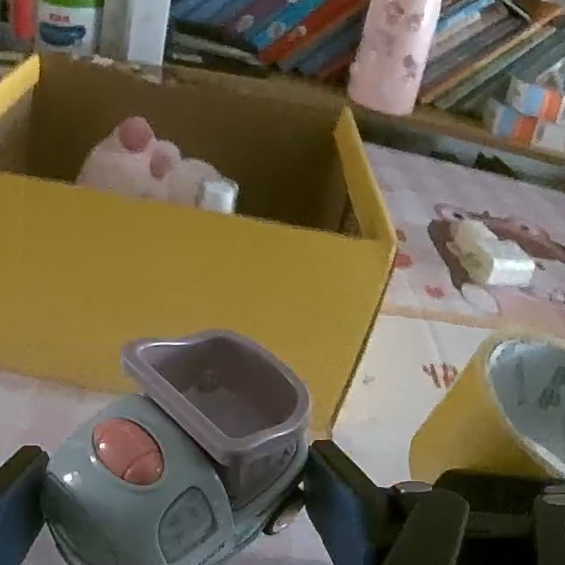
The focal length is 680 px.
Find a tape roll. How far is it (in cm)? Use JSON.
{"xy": [550, 421], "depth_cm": 22.2}
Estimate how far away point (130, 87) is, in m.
0.482
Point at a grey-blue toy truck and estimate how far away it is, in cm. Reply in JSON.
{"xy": [179, 484], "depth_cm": 11.5}
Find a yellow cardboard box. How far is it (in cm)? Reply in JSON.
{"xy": [89, 284], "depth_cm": 32.5}
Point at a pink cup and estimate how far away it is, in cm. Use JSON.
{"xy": [397, 40], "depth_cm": 72.8}
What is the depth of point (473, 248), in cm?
54.6
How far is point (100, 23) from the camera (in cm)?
81.7
